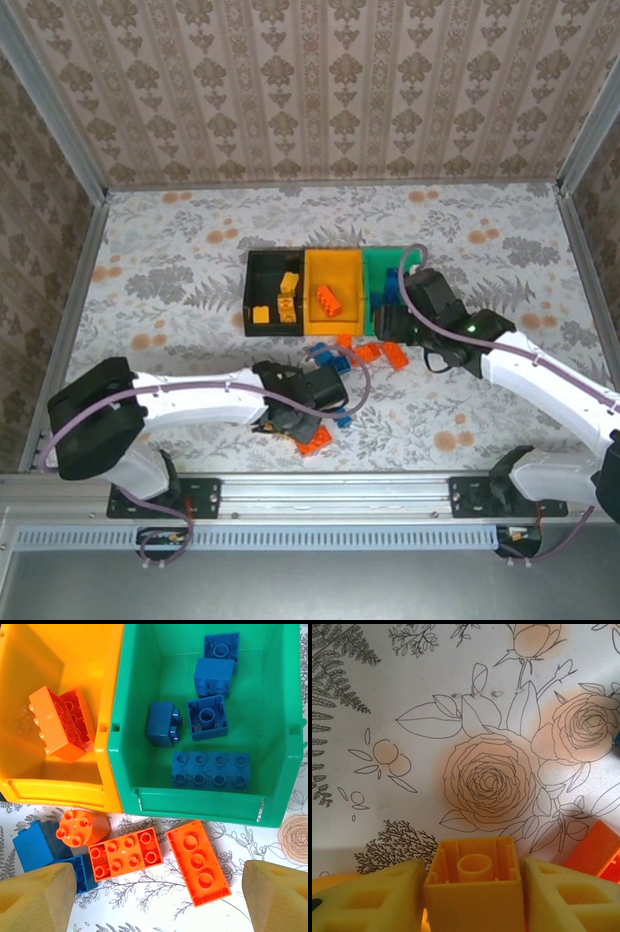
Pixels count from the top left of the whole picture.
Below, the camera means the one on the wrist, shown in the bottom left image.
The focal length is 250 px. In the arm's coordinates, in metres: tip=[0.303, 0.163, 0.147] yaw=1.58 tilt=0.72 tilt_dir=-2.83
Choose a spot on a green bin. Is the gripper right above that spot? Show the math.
Green bin: at (263, 719)
Spot straight below the gripper: (196, 854)
Offset right in the picture: about 0.065 m
Offset up in the picture: about 0.110 m
Picture right, in the arm's axes = (cos(yaw), sin(yaw)) = (cos(1.58), sin(1.58)) = (-0.009, 1.000)
Picture up, in the arm's axes = (-sin(yaw), cos(yaw)) = (-1.000, -0.009)
Move = offset right * picture right + offset up * picture up = 0.065 * (-0.009, 1.000) + 0.110 * (-1.000, -0.009) = (-0.111, 0.064) m
Target = tip + move = (0.303, 0.163) + (-0.111, 0.064) = (0.192, 0.227) m
Length of the move = sqrt((-0.111)^2 + 0.064^2) = 0.128 m
Lined up (within 0.02 m)? 0.128 >= 0.02, so no
